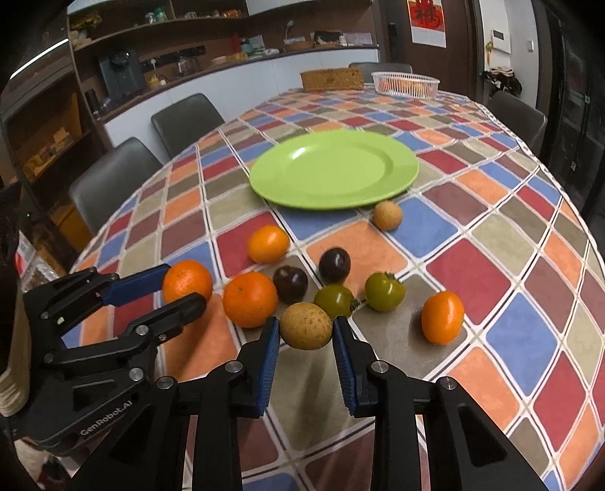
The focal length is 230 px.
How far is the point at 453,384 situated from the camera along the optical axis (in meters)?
0.062

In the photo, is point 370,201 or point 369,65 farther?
point 369,65

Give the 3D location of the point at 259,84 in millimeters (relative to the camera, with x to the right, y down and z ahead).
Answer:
(-350, -1315, 1355)

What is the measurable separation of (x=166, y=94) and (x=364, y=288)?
4.045ft

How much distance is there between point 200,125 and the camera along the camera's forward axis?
0.909 meters

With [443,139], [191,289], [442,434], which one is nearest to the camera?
[442,434]

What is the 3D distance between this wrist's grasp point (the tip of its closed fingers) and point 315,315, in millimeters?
22

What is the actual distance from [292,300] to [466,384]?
5.33 inches

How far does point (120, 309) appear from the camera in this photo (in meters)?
0.192

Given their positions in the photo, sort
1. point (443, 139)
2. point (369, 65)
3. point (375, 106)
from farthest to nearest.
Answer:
point (369, 65) > point (375, 106) > point (443, 139)

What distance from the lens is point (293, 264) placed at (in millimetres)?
195

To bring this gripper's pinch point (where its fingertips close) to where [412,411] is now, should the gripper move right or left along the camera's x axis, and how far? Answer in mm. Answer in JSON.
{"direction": "right", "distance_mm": 30}

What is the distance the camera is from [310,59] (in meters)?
1.339

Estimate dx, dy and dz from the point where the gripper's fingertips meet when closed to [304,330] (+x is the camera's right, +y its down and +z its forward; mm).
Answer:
(-2, -3, -22)

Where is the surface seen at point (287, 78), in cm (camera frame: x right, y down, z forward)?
(-15.5, -152.5, 151.9)

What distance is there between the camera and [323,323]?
0.361 ft

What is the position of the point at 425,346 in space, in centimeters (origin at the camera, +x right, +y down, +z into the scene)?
(7.9, 5.7, 13.2)

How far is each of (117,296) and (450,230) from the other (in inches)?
10.90

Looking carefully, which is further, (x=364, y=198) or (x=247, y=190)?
(x=247, y=190)

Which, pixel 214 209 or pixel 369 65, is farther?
pixel 369 65

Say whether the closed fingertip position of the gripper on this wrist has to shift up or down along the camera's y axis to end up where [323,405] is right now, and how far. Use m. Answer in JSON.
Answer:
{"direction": "down", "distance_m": 0.051}

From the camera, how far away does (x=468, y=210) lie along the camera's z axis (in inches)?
8.06

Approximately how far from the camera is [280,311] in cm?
16.7

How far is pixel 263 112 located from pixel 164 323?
70.3 centimetres

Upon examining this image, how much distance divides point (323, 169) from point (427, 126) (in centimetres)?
29.6

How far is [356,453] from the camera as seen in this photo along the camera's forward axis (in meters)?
0.097

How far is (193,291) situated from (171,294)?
16 millimetres
